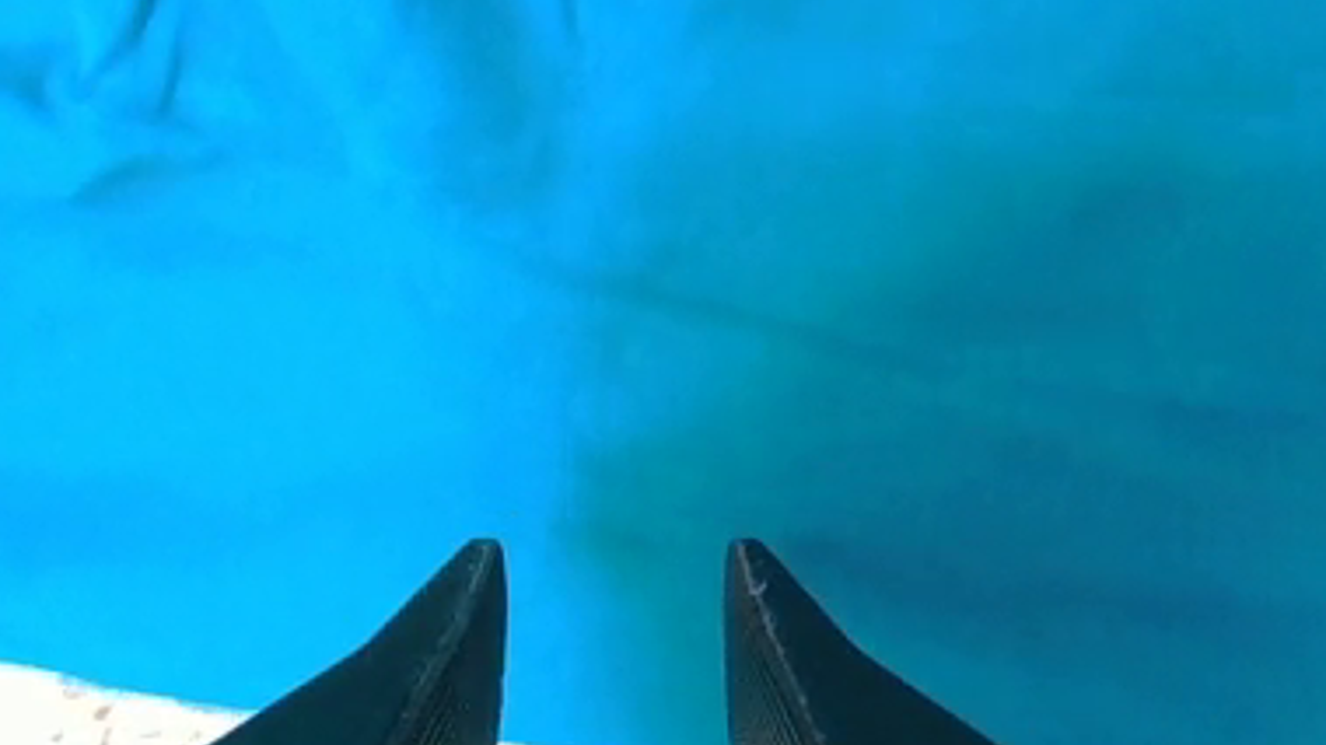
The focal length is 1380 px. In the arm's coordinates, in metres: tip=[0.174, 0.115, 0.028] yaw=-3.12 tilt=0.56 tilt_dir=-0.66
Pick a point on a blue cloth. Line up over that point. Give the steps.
Blue cloth: pixel (1016, 78)
Spot straight below the gripper: (684, 481)
Offset right in the image ≈ 0.032 m
Offset up in the image ≈ 0.053 m
Image right, in the arm's axes = (cos(yaw), sin(yaw)) = (cos(-3.12), sin(-3.12)) = (-1.000, -0.022)
Image up, in the arm's axes = (-sin(yaw), cos(yaw)) = (0.022, -1.000)
Move = offset right × image right + offset up × image up = 0.032 × (-1.000, -0.022) + 0.053 × (0.022, -1.000) = (-0.031, -0.054) m
Goal = tip + move = (0.174, 0.115) + (-0.031, -0.054) = (0.143, 0.061) m
Distance to move = √((-0.031)² + (-0.054)²) = 0.062 m
Already lined up (within 0.02 m)? 0.062 ≥ 0.02, so no
